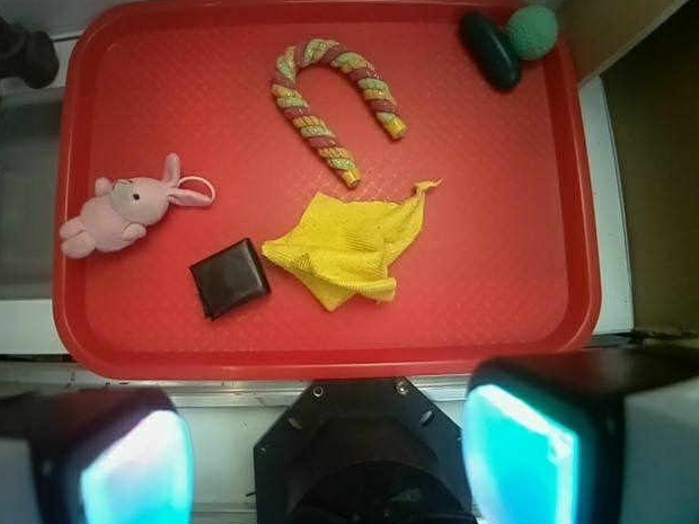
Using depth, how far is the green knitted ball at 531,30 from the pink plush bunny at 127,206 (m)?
0.328 m
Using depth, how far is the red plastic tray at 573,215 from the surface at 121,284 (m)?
0.349 m
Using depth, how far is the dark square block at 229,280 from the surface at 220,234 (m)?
0.041 m
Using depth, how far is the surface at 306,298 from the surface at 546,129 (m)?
0.238 m
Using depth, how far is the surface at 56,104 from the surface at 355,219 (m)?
0.265 m
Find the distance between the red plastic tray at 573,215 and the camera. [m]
0.289 m
